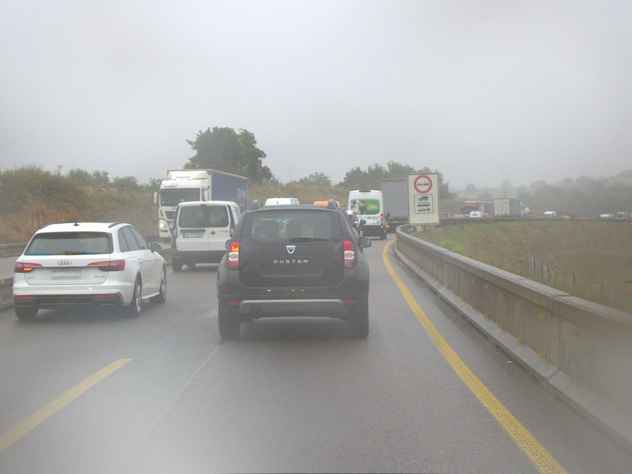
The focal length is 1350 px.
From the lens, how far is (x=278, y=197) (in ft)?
50.7

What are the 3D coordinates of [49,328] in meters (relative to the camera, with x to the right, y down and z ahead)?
(-3.65, 1.24, 18.59)

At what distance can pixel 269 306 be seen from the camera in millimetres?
15393

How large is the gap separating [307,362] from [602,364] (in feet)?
20.5

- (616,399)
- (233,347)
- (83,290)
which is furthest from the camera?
(83,290)

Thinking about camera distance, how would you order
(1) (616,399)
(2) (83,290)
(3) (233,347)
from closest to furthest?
(1) (616,399), (3) (233,347), (2) (83,290)

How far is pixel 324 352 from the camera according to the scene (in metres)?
15.3

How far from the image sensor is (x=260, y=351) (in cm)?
1528

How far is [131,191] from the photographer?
1895 centimetres

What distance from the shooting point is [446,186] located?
52752mm

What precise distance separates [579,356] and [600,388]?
0.79 m

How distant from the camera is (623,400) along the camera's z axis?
8.69 m

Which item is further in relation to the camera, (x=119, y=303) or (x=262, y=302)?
(x=119, y=303)

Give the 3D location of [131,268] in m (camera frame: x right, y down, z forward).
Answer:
(-2.58, 0.44, 18.99)

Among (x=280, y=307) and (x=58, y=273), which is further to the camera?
(x=58, y=273)

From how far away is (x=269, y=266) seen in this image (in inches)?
607

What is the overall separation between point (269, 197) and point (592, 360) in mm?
7280

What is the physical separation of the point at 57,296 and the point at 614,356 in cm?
1117

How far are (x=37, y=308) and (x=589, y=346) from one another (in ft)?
34.6

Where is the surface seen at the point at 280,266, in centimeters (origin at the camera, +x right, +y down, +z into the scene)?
(-40, 33, 1541)

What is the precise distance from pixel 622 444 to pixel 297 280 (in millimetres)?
7213

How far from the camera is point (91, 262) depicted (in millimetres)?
18882
